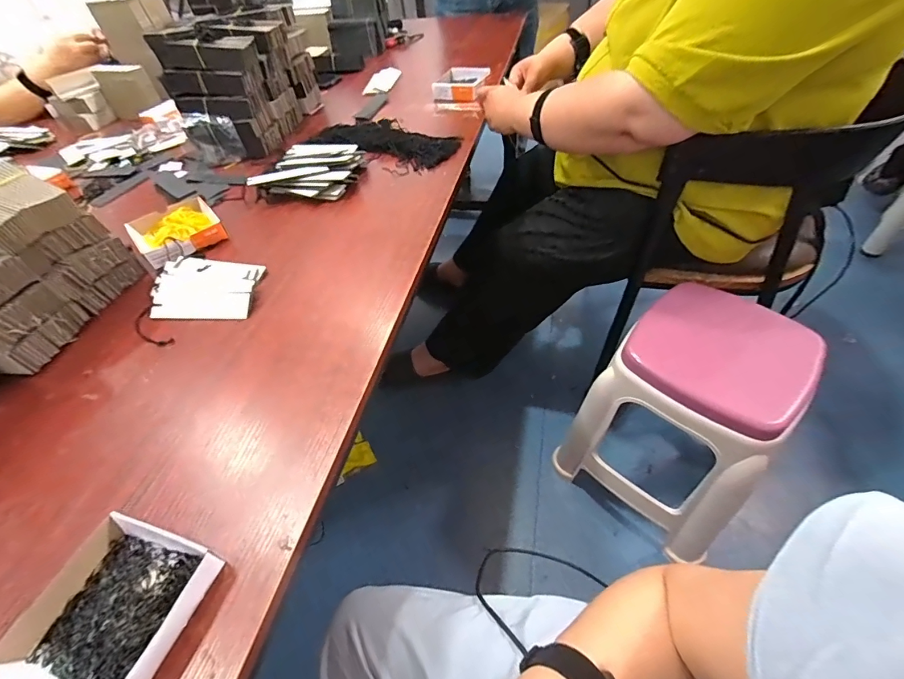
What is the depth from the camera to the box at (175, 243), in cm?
61.9
